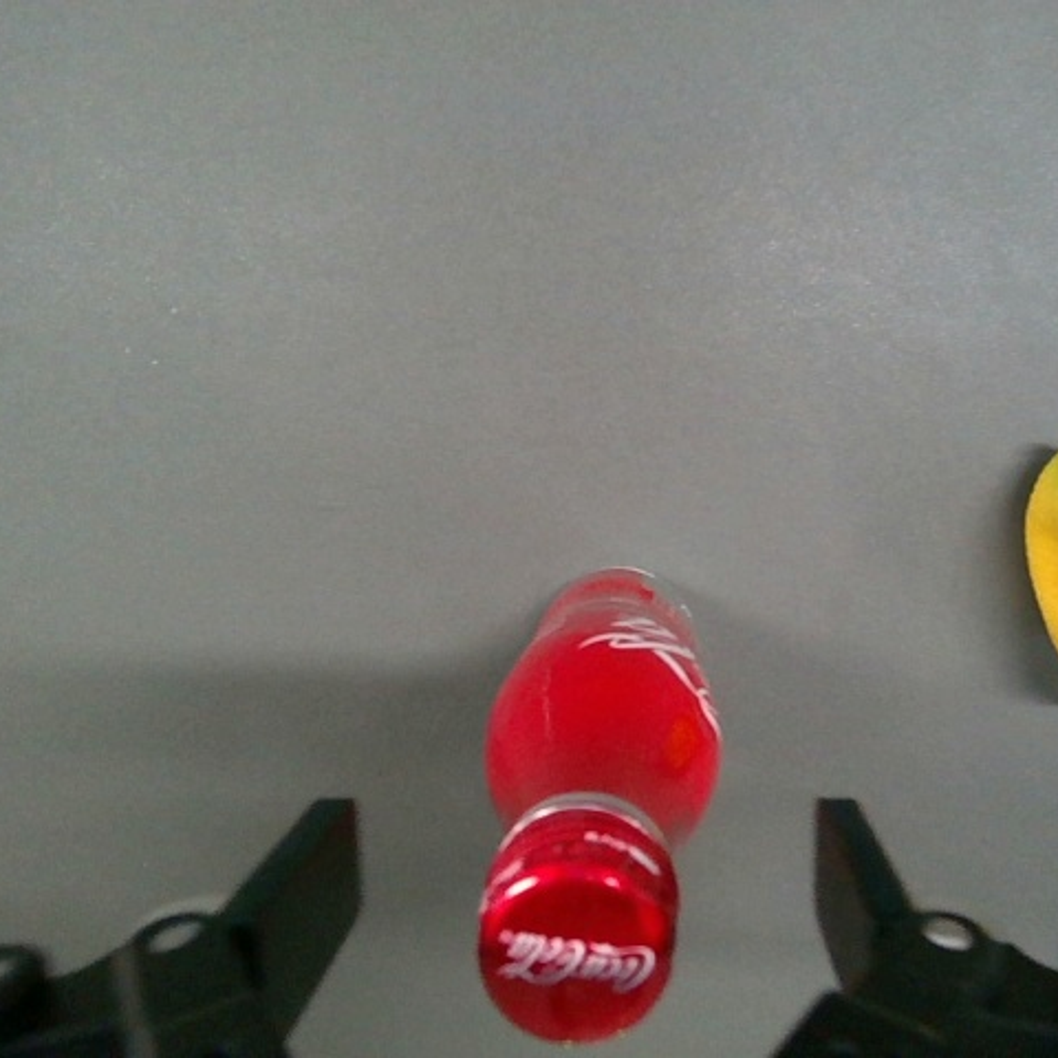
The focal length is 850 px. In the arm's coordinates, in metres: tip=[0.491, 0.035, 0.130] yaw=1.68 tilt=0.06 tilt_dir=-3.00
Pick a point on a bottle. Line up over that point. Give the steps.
Bottle: pixel (591, 759)
Spot straight below the gripper: (576, 822)
Error right in the image ≈ 0.004 m
Error up in the image ≈ 0.015 m
Image right, in the arm's axes = (cos(yaw), sin(yaw)) = (cos(1.68), sin(1.68)) = (-0.109, 0.994)
Image up, in the arm's axes = (-sin(yaw), cos(yaw)) = (-0.994, -0.109)
Move = error right · image right + error up · image up = 0.004 · (-0.109, 0.994) + 0.015 · (-0.994, -0.109) = (-0.015, 0.002) m
New position = tip + move = (0.491, 0.035) + (-0.015, 0.002) = (0.476, 0.037) m
Length of the move = √((-0.015)² + 0.002²) = 0.015 m
Lined up to begin with (within 0.02 m)? 0.015 < 0.02, so yes
